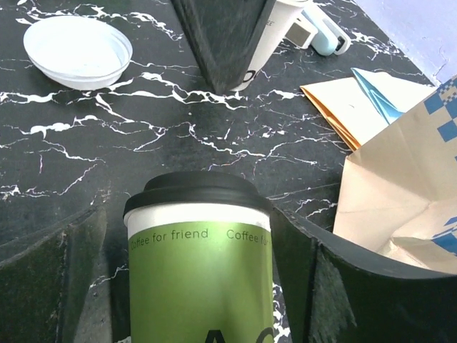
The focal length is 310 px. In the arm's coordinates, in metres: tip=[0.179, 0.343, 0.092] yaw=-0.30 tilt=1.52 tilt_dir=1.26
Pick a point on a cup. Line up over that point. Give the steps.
Cup: pixel (196, 218)
Going straight down, the gripper lands at: (185, 211)
Offset right in the image: about 0.004 m
Offset up in the image: about -0.005 m
Image right, in the arm's axes = (cos(yaw), sin(yaw)) = (cos(-0.30), sin(-0.30)) = (0.955, -0.296)
Image up, in the arm's axes = (-sin(yaw), cos(yaw)) = (0.296, 0.955)
Move = offset right * image right + offset up * image up = 0.004 * (0.955, -0.296) + (-0.005) * (0.296, 0.955) = (0.002, -0.006) m
Target = tip + move = (0.179, 0.343) + (0.002, -0.006) = (0.181, 0.337) m
Distance to move = sqrt(0.002^2 + (-0.006)^2) = 0.006 m
Lined up to begin with (within 0.02 m)? 0.006 < 0.02, so yes
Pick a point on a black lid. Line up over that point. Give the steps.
Black lid: pixel (189, 187)
Going straight down, the gripper lands at: (185, 211)
Offset right in the image: about 0.000 m
Offset up in the image: about 0.008 m
Image right, in the arm's axes = (cos(yaw), sin(yaw)) = (cos(-0.30), sin(-0.30)) = (0.955, -0.296)
Image up, in the arm's axes = (-sin(yaw), cos(yaw)) = (0.296, 0.955)
Move = offset right * image right + offset up * image up = 0.000 * (0.955, -0.296) + 0.008 * (0.296, 0.955) = (0.002, 0.008) m
Target = tip + move = (0.179, 0.343) + (0.002, 0.008) = (0.181, 0.351) m
Distance to move = sqrt(0.002^2 + 0.008^2) = 0.008 m
Lined up to begin with (within 0.02 m)? 0.008 < 0.02, so yes
